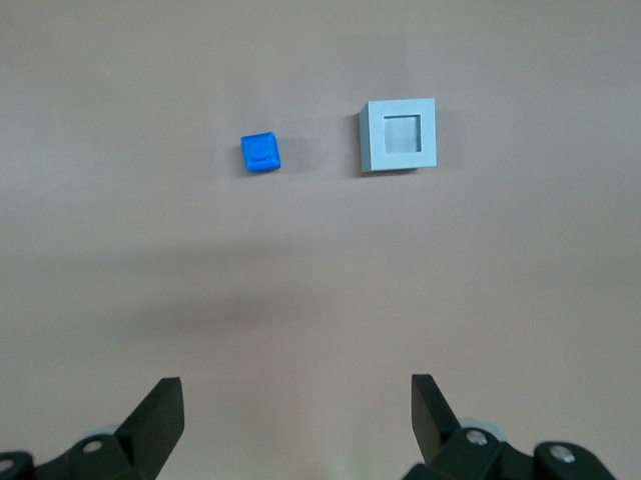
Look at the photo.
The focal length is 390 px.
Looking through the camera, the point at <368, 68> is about 57 cm away.
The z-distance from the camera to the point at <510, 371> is 65 cm.
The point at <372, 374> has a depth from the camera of 64 cm.
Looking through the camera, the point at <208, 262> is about 60 cm away.
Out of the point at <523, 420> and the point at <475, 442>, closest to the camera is the point at <475, 442>.
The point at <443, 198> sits 61 cm from the camera.
